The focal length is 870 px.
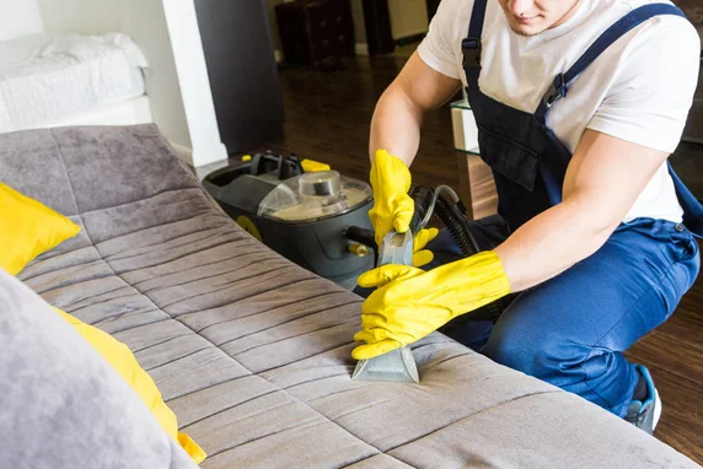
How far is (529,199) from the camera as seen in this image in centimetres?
167

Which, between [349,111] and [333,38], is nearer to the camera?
[349,111]

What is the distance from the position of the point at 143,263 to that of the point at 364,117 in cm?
295

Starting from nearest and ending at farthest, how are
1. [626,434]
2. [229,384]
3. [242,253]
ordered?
[626,434] → [229,384] → [242,253]

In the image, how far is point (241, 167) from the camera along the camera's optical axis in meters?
2.67

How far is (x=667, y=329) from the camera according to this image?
85.3 inches

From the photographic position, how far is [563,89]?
151 cm

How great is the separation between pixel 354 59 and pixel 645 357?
4.82 meters

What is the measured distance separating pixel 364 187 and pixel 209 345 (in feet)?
3.23

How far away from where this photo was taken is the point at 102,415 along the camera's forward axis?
762mm

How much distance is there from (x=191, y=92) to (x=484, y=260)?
10.1ft

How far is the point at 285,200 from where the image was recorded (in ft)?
7.78

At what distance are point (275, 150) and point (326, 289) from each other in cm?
276

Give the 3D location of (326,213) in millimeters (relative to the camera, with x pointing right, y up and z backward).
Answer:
(-66, 56, -2295)

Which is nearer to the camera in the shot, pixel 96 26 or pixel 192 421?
pixel 192 421

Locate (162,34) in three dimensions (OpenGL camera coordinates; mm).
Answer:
(-884, 936, -4096)

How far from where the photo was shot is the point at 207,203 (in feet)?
7.20

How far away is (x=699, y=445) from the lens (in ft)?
5.66

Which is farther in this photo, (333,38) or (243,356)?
(333,38)

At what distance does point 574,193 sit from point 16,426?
95cm

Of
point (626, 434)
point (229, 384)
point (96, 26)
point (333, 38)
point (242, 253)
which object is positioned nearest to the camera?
point (626, 434)

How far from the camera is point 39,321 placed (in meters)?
0.78

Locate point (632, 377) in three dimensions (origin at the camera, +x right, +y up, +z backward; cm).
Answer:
(51, -26, -159)
